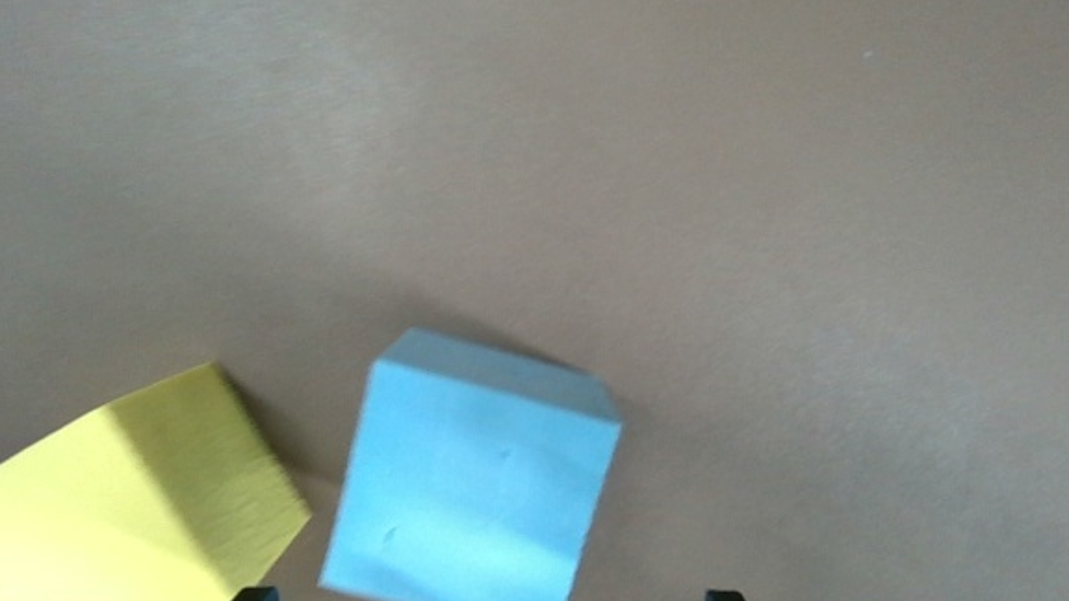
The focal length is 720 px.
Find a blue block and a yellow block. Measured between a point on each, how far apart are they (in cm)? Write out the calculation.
Blue block: pixel (483, 444), depth ≈ 17.4 cm
Yellow block: pixel (112, 537), depth ≈ 17.5 cm
Gap across the image ≈ 9.4 cm
Depth gap = 17.5 − 17.4 = 0.1 cm
Total distance = √(gap across the image² + depth gap²) = √(9.4² + 0.1²) = 9.4 cm
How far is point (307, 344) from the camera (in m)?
0.228
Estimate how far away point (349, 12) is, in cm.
21.1
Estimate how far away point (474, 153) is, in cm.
21.9
